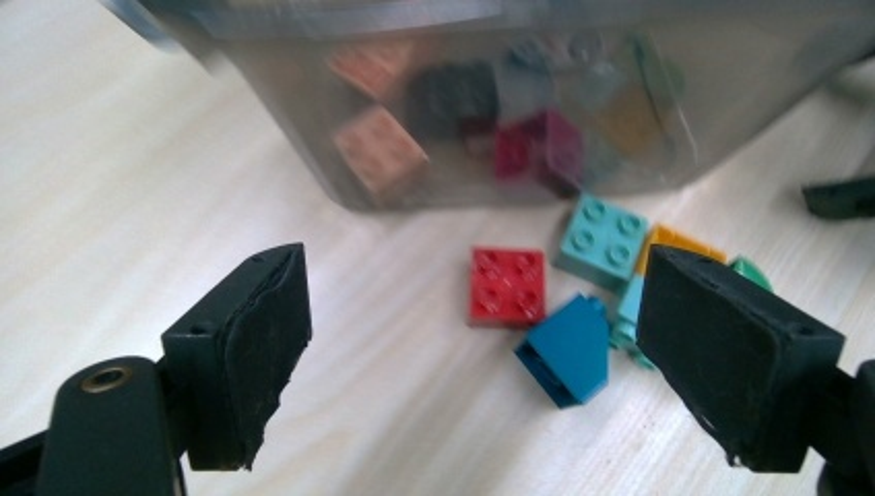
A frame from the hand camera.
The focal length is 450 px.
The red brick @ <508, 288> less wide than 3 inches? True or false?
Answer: true
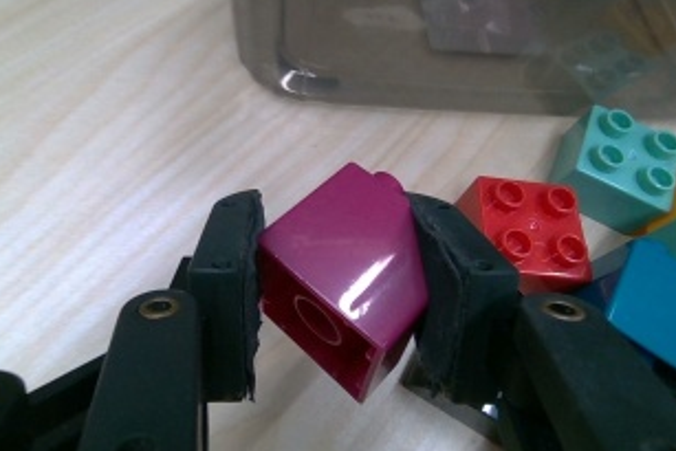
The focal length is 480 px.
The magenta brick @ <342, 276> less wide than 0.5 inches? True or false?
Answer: false
